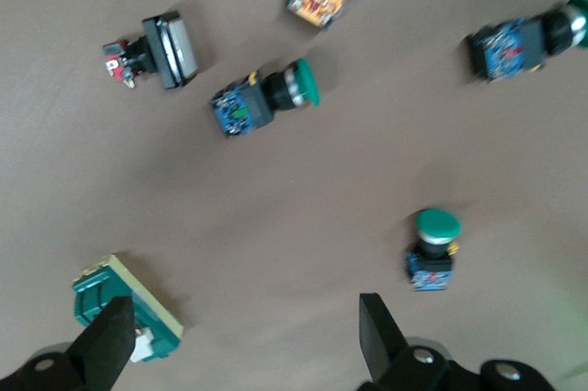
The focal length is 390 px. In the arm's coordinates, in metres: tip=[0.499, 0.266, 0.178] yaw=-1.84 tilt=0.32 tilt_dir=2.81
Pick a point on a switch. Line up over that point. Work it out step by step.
Switch: pixel (99, 293)
Going straight down, the gripper lands at: (261, 141)
Gap right in the picture ≈ -0.152 m
Gap up in the picture ≈ -0.137 m
Picture right, in the arm's axes = (cos(yaw), sin(yaw)) = (cos(-1.84), sin(-1.84)) = (-0.266, -0.964)
Picture up, in the arm's axes = (-sin(yaw), cos(yaw)) = (0.964, -0.266)
Move = gap right × picture right + gap up × picture up = -0.152 × (-0.266, -0.964) + (-0.137) × (0.964, -0.266) = (-0.092, 0.183) m
Goal = tip + move = (0.499, 0.266) + (-0.092, 0.183) = (0.407, 0.449) m
Distance to move = √((-0.092)² + 0.183²) = 0.205 m
Already lined up (within 0.02 m)? 0.205 ≥ 0.02, so no
